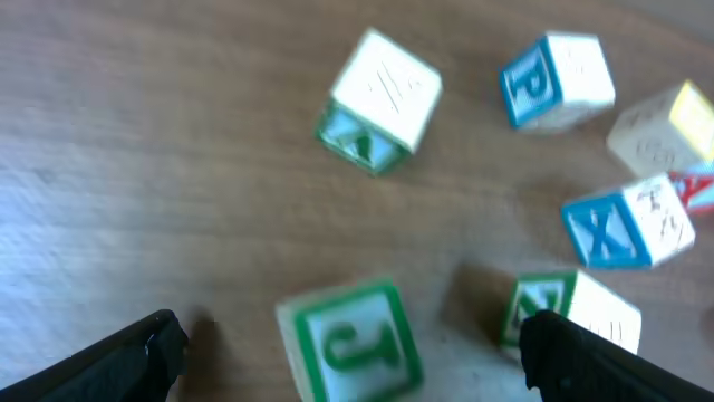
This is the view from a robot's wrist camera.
1. If this image were split down the middle into two tiles, which tile would lack the pale cube at column 661, row 139, left or right?
1) left
2) right
1
2. Splitting the photo into two halves along a vertical line through the gripper, is the blue-sided cube at column 556, row 82 missing from the left or right part?
1) left
2) right
1
3. Rotate the picture 90 degrees clockwise. Does the green-edged cube at column 385, row 93 end up above or below the pale cube at column 661, row 139?
1) above
2) below
1
